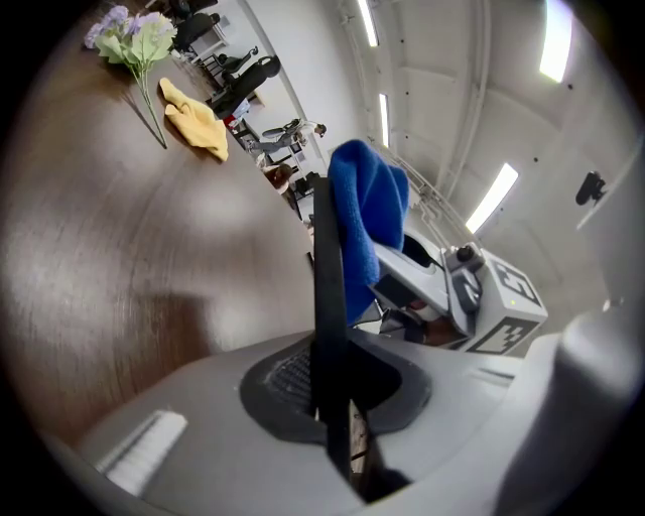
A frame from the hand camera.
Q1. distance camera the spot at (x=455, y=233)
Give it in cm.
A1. 266.0 cm

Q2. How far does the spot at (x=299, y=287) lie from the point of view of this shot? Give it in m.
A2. 0.486 m

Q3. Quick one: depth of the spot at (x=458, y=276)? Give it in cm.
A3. 10.5 cm

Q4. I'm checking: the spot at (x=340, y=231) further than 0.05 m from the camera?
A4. Yep

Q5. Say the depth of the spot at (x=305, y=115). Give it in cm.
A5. 292.1 cm

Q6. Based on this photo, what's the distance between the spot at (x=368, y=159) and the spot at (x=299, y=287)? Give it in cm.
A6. 44.8 cm

